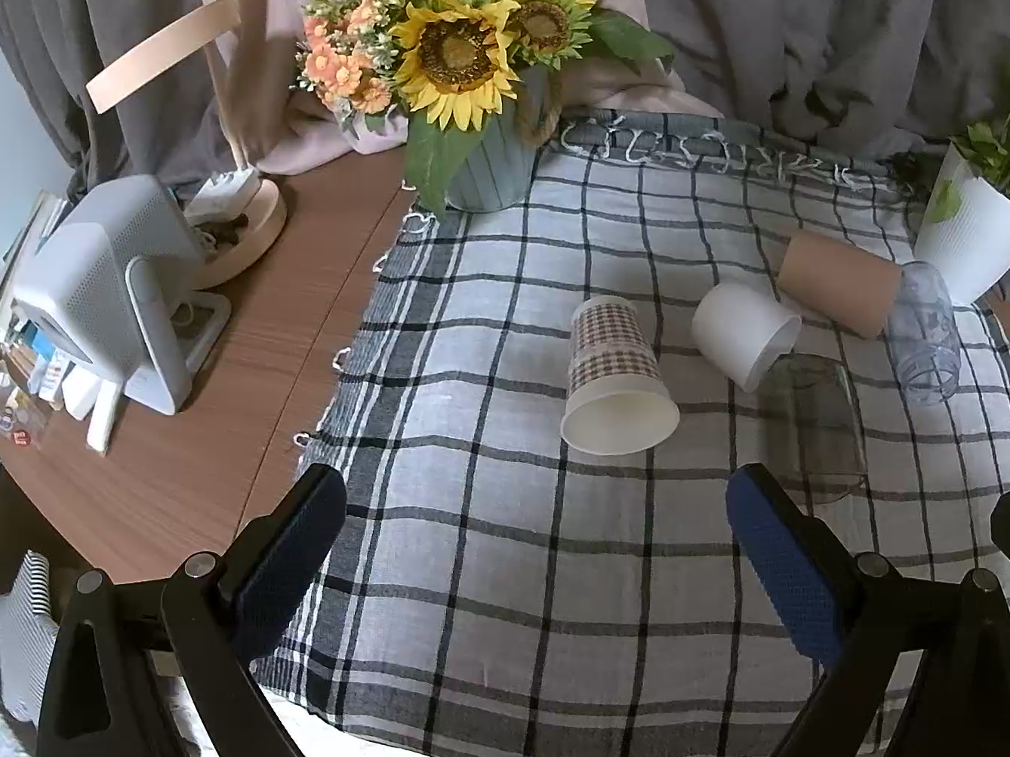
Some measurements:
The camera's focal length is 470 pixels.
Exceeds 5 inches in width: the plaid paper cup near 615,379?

no

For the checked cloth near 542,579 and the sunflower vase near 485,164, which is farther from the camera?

My answer is the sunflower vase.

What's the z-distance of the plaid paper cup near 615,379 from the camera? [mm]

Looks like 266 millimetres.

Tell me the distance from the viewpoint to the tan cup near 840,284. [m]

Roughly 0.328 metres from the viewpoint.

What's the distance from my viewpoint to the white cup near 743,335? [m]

It's 0.292 metres away.

